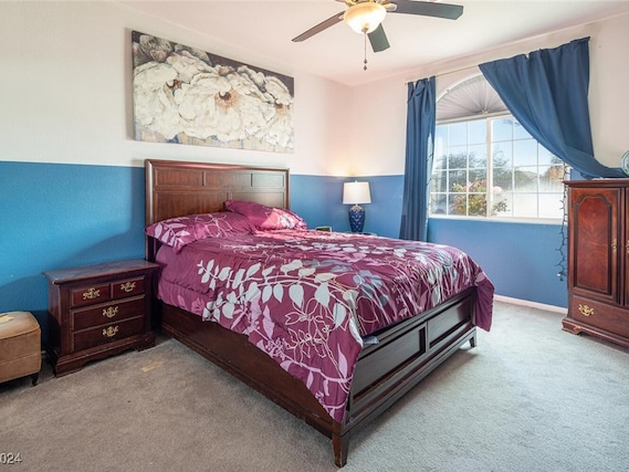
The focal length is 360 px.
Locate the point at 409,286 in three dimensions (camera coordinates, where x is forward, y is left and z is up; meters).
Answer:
(2.01, -0.53, -0.29)

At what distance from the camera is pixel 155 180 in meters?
3.22

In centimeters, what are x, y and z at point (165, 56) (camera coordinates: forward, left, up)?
(324, 136, 163)

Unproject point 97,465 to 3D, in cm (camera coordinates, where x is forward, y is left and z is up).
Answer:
(159, 97, -103)

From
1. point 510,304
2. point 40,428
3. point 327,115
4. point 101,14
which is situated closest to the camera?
point 40,428

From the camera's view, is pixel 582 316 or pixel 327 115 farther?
pixel 327 115

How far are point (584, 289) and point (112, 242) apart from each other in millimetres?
4037

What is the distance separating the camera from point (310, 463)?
64.0 inches

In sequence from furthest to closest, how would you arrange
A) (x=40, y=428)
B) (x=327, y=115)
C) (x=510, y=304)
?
1. (x=327, y=115)
2. (x=510, y=304)
3. (x=40, y=428)

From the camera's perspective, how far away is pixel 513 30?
3.46 meters

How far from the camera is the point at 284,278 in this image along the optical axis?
6.33ft

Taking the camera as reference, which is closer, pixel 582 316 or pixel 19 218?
pixel 19 218

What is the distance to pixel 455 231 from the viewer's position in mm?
4380

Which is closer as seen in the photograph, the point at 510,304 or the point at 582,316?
the point at 582,316

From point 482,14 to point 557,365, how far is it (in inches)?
115

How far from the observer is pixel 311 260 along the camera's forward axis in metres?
2.19

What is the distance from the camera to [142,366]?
2.54 metres

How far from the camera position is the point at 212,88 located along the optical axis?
11.7 ft

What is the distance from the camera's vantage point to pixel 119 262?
2970 mm

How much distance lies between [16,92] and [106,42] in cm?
81

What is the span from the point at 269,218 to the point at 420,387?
2.13 meters

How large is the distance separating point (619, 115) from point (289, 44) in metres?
3.20

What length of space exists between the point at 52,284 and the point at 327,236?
7.16ft
